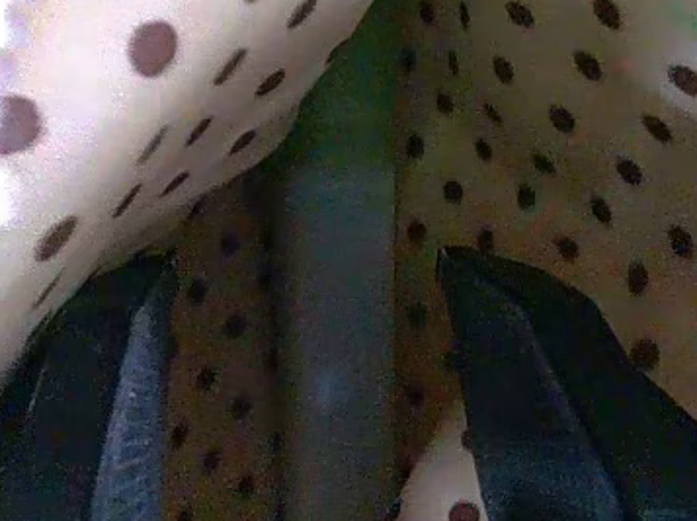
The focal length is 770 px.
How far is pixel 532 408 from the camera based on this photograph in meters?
0.076

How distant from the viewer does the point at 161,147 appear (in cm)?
7.1

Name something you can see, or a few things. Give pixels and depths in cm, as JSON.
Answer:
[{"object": "light green marker", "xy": [332, 332], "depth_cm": 12.2}]

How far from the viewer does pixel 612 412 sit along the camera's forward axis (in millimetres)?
69

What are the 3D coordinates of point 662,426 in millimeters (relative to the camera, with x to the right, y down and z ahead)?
(26, 14, 68)

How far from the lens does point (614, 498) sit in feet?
0.209

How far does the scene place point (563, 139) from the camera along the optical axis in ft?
0.335

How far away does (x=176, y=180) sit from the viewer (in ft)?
0.287

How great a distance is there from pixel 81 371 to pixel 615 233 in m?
0.070

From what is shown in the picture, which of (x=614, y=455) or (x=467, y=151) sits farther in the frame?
(x=467, y=151)

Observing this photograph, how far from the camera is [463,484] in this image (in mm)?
111

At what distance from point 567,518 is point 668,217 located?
0.040 metres

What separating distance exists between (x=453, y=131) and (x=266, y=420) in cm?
5.9

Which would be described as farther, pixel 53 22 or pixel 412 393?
pixel 412 393

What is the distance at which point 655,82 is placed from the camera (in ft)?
0.279

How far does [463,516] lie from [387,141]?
0.174ft

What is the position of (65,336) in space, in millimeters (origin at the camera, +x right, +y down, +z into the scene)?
(-26, 7, 69)
